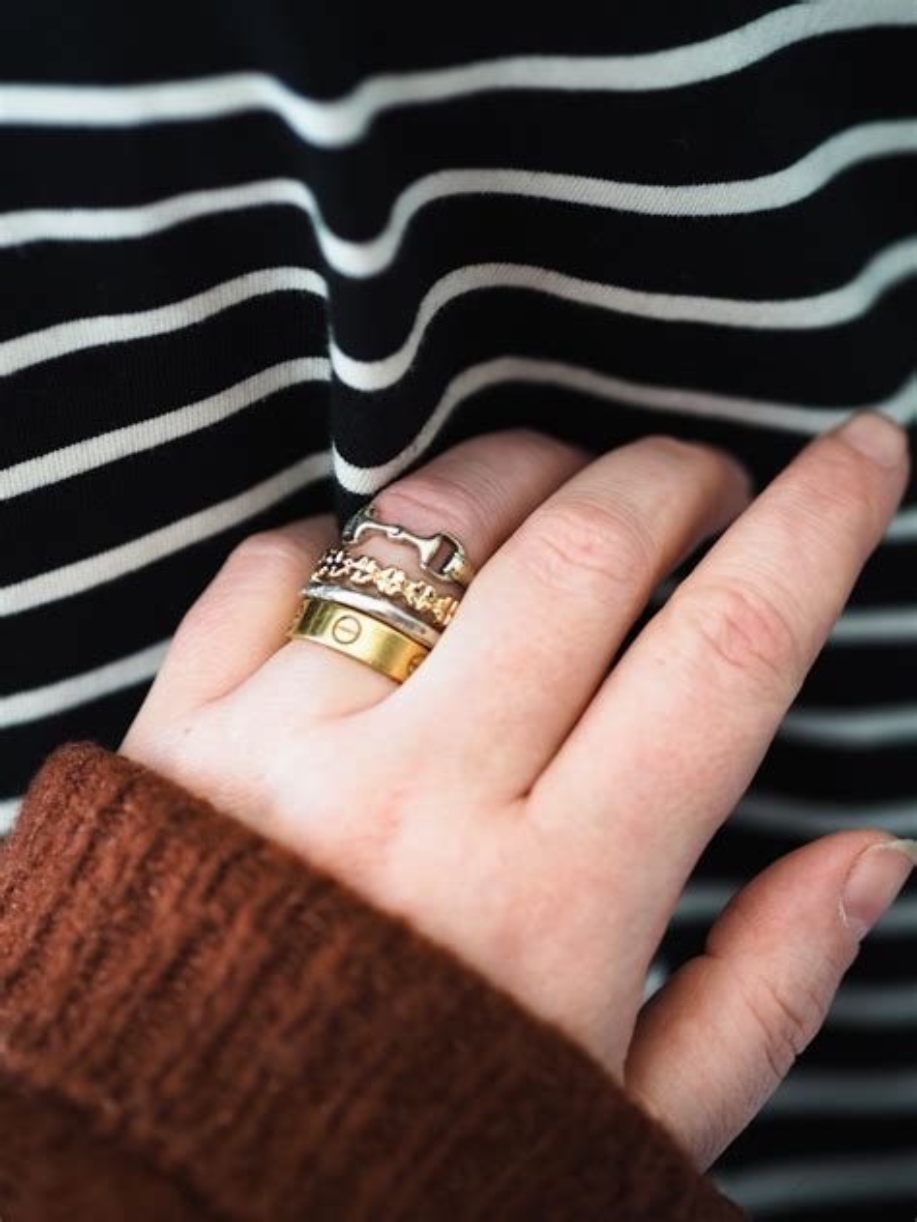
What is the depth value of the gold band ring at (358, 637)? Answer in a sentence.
The distance from the camera to the gold band ring at (358, 637) is 25.2 cm.
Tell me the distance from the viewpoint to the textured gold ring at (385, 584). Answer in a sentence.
From the viewpoint of this photo, the textured gold ring at (385, 584) is 25.1 cm away.
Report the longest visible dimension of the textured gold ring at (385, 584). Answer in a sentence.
Along its longest axis, the textured gold ring at (385, 584) measures 1.9 cm.
